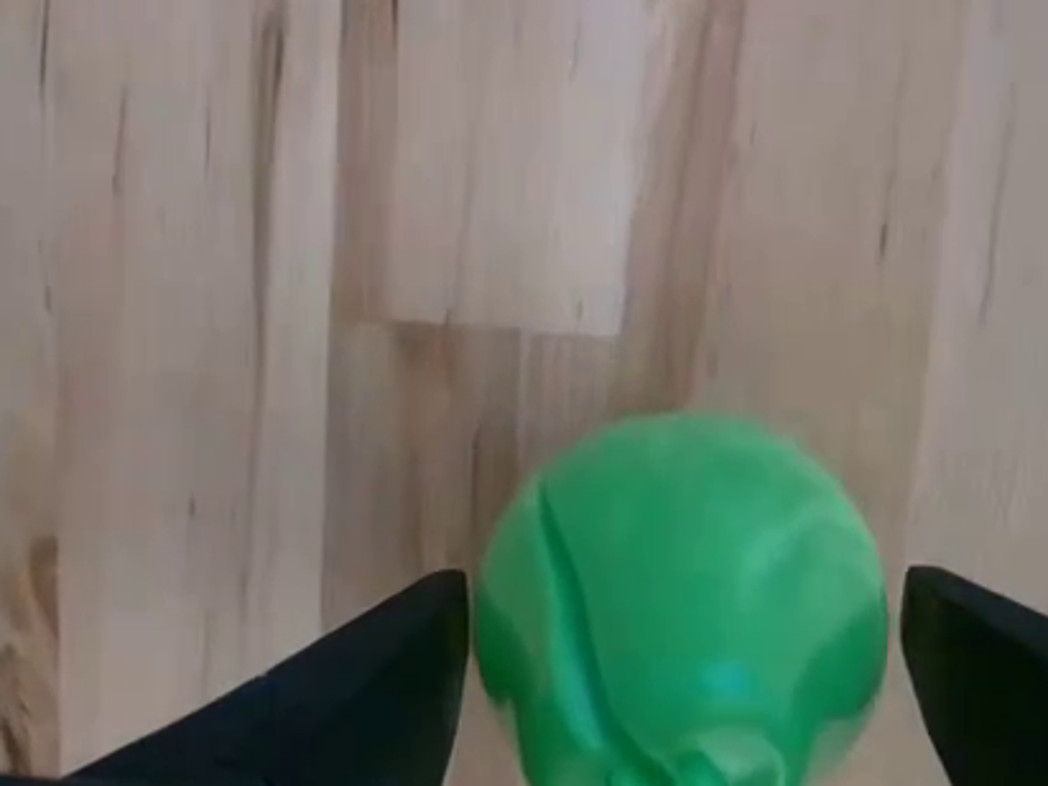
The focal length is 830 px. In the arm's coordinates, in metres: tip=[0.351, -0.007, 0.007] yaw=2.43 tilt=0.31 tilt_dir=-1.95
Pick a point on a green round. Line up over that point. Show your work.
Green round: pixel (684, 634)
Going straight down, the gripper lands at: (695, 602)
Error right in the picture ≈ -0.001 m
Error up in the picture ≈ 0.004 m
Picture right, in the arm's axes = (cos(yaw), sin(yaw)) = (cos(2.43), sin(2.43)) = (-0.757, 0.653)
Picture up, in the arm's axes = (-sin(yaw), cos(yaw)) = (-0.653, -0.757)
Move = error right × picture right + error up × picture up = -0.001 × (-0.757, 0.653) + 0.004 × (-0.653, -0.757) = (-0.002, -0.004) m
Goal = tip + move = (0.351, -0.007) + (-0.002, -0.004) = (0.349, -0.011) m
Distance to move = √((-0.002)² + (-0.004)²) = 0.004 m
Lined up before the move (within 0.02 m)? 0.004 < 0.02, so yes
